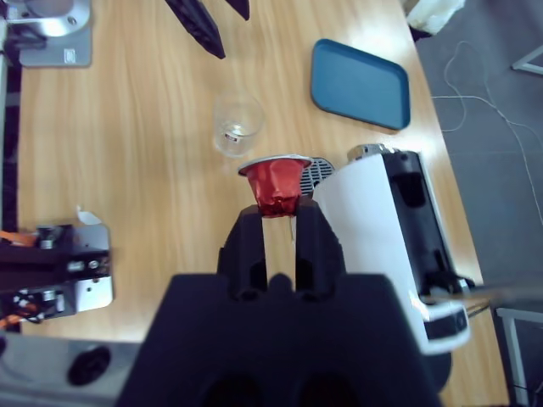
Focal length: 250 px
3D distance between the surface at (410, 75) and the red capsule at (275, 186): 664 millimetres
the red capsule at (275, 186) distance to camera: 108 millimetres
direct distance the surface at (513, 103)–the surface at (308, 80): 2429 millimetres
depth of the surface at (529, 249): 1702 millimetres
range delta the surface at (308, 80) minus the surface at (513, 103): -1463 millimetres
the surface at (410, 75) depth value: 596 millimetres
